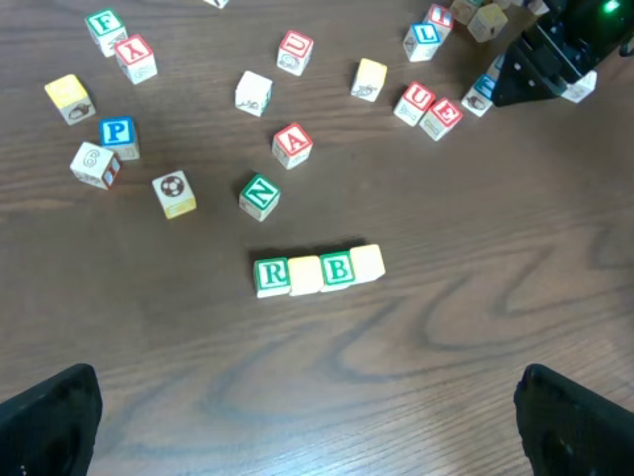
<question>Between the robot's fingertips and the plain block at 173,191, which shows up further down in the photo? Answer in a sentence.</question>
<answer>The robot's fingertips are further down in the photo.</answer>
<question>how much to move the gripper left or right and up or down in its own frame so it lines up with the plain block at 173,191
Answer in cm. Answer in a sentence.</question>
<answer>To line the gripper up with the plain block at 173,191 in its own frame, it should move 12.2 centimeters to the left and 6.4 centimeters down.</answer>
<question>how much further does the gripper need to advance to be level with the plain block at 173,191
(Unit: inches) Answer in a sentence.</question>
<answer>In the gripper's forward direction, the gap from the tips to the plain block at 173,191 measures 12.1 inches.</answer>
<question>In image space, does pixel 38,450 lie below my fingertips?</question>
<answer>Yes.</answer>
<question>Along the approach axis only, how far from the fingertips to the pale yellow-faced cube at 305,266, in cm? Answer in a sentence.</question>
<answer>In the pointing direction, the distance still to close between the jaws and the pale yellow-faced cube at 305,266 is 27.5 centimeters.</answer>
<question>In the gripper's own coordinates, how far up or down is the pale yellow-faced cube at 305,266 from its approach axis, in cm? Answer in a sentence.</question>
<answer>In the gripper's own frame, the vertical correction needed to align with the pale yellow-faced cube at 305,266 is 12.6 centimeters down.</answer>
